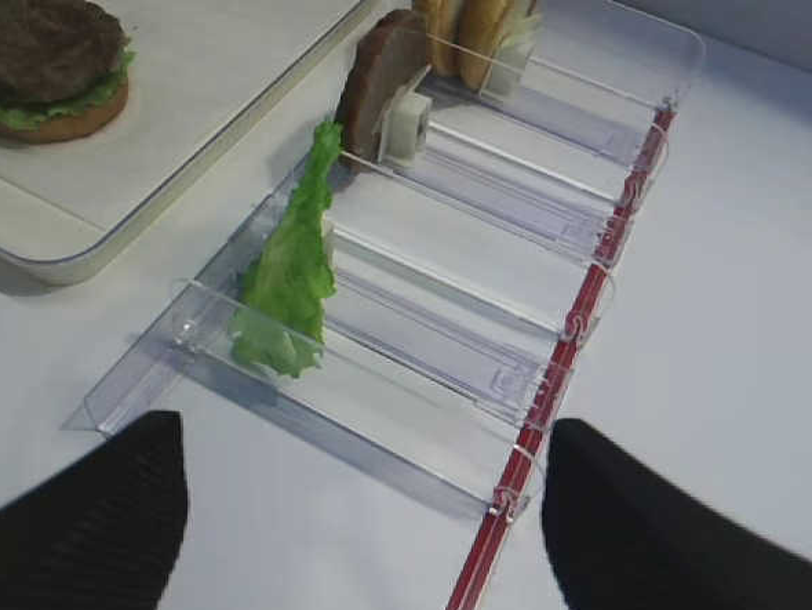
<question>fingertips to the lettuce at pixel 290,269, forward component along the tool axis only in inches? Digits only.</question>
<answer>6</answer>
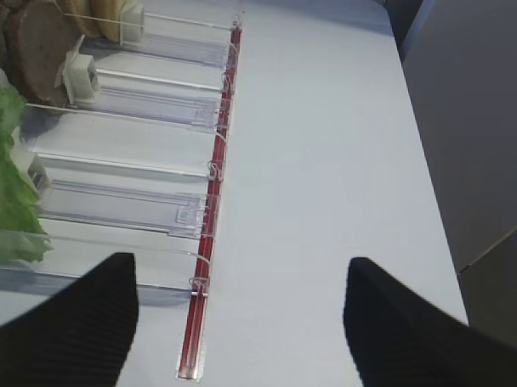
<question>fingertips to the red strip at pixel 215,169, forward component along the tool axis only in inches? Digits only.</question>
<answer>10</answer>
